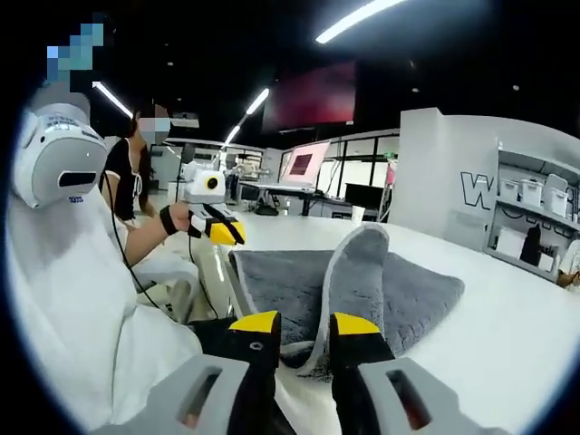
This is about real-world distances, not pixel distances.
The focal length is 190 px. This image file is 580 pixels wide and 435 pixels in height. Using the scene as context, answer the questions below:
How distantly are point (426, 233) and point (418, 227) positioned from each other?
6.04 inches

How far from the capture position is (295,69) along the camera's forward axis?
82.4cm

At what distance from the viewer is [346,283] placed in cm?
20.7

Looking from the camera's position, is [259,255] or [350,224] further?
[350,224]

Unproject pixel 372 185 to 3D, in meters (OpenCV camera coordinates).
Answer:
(1.594, -0.911, 3.951)

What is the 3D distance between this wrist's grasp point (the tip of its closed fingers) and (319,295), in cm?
8.8

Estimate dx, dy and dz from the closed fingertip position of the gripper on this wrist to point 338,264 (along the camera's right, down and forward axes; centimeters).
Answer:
(3.6, -0.9, 10.3)

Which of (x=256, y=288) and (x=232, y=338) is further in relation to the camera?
(x=256, y=288)

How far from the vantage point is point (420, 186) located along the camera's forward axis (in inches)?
93.29

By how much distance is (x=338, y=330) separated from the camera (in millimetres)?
86

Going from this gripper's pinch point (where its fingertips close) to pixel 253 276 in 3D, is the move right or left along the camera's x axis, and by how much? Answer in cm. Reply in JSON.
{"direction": "left", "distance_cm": 7.1}

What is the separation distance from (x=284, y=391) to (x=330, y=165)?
5.508 meters

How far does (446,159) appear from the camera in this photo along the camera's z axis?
2.108 metres

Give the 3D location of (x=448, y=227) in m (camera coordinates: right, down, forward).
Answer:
(2.026, 0.018, 2.062)

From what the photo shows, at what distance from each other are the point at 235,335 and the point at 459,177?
312.4 centimetres

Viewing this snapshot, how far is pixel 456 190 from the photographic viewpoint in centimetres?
206.0

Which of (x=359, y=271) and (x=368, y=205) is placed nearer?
(x=359, y=271)

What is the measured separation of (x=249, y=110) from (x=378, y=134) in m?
2.933

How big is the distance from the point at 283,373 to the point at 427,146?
10.244 feet

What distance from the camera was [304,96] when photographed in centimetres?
79.4

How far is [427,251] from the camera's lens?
58.1cm

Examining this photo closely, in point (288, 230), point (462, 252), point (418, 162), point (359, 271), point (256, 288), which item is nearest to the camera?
point (256, 288)

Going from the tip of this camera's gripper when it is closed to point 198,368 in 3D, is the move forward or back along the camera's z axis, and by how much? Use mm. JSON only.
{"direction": "back", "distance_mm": 77}

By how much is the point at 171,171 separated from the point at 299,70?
633.0 cm

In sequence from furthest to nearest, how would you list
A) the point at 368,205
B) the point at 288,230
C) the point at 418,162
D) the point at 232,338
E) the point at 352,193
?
the point at 352,193
the point at 368,205
the point at 418,162
the point at 288,230
the point at 232,338

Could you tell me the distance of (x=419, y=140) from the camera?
7.576 feet

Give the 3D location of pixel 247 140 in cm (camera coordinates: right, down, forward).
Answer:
(-181.3, -294.5, 593.5)
